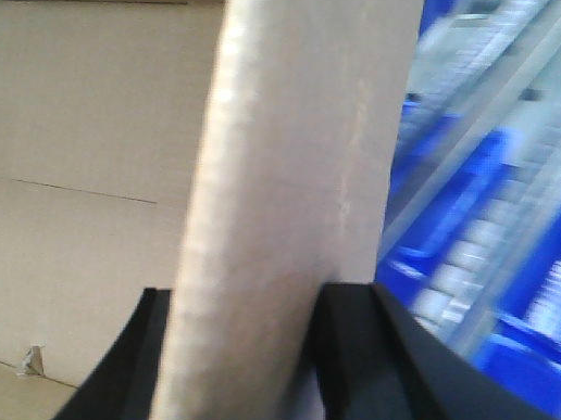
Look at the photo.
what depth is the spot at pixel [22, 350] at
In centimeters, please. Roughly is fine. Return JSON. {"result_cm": 37}
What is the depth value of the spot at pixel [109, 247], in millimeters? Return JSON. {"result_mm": 358}
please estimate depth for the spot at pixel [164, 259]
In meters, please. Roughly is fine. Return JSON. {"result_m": 0.35}
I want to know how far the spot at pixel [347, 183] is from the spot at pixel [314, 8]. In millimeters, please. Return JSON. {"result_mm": 56}
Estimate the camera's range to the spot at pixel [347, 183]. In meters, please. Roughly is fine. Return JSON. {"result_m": 0.14}
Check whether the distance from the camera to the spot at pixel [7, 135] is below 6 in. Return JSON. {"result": false}
